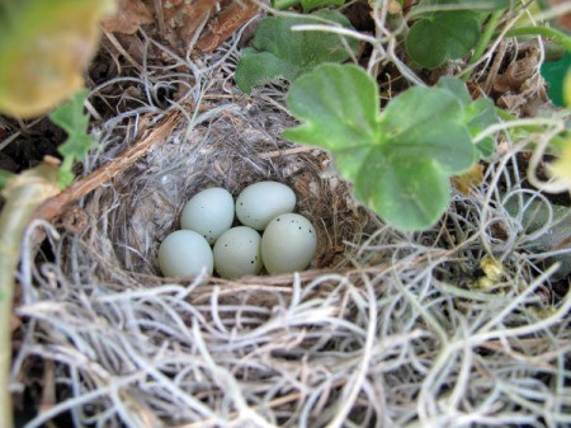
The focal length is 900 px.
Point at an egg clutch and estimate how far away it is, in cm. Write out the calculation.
Position in the image: (242, 240)
Endpoints: (159, 247), (312, 225)
Size in the image = sqrt((312 - 159)^2 + (247 - 225)^2) = 155 px
True size ≈ 4.5 cm
Distance = focal length * true size / size in the image = 900 * 4.5 / 155 = 26.1 cm
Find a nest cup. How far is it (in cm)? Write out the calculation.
Position in the image: (227, 168)
Endpoints: (85, 206), (347, 183)
Size in the image = sqrt((347 - 85)^2 + (206 - 183)^2) = 263 px
True size ≈ 7.7 cm
Distance = focal length * true size / size in the image = 900 * 7.7 / 263 = 26.3 cm
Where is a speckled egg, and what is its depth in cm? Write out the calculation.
Position in the image: (264, 203)
Endpoints: (236, 215), (292, 192)
Size in the image = sqrt((292 - 236)^2 + (215 - 192)^2) = 61 px
True size ≈ 1.8 cm
Distance = focal length * true size / size in the image = 900 * 1.8 / 61 = 26.6 cm
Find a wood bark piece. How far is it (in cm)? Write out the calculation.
Position in the image: (107, 170)
Endpoints: (33, 217), (179, 117)
Size in the image = sqrt((179 - 33)^2 + (217 - 117)^2) = 177 px
True size ≈ 4.5 cm
Distance = focal length * true size / size in the image = 900 * 4.5 / 177 = 22.9 cm
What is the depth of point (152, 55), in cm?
24.9
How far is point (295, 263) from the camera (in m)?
0.251
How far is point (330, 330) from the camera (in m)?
0.209
